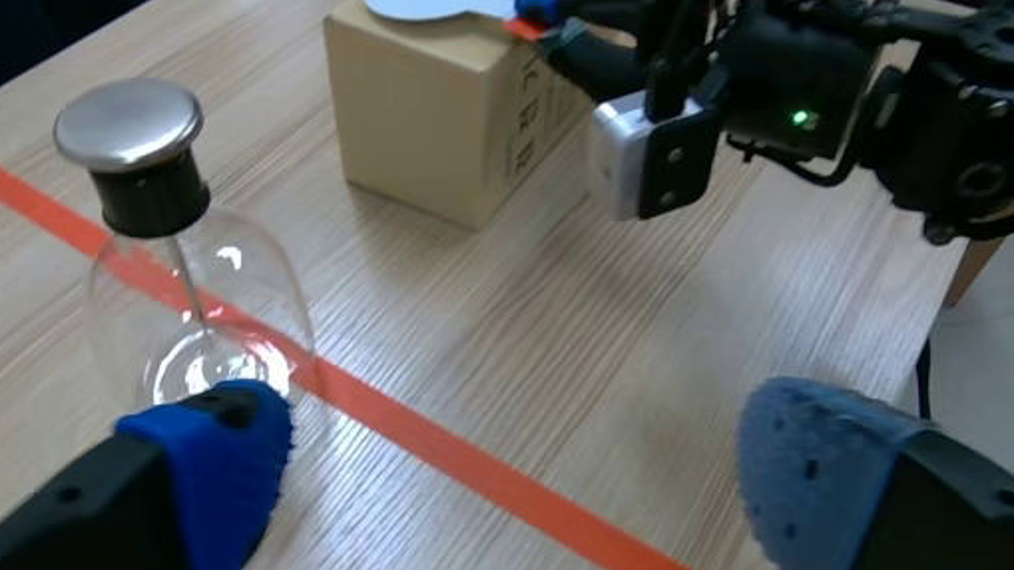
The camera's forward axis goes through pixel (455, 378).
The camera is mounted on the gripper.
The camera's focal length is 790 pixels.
> Suppose the camera sits at the origin with axes x forward, y left, z up. Where, in cm, is the thin orange-red strip?
34.1, -4.6, -6.0
> From the gripper camera's point of view, where exactly is the flask? Please answer with x, y, z in cm using the axes x forward, y left, z up.
30.8, 10.3, 3.5
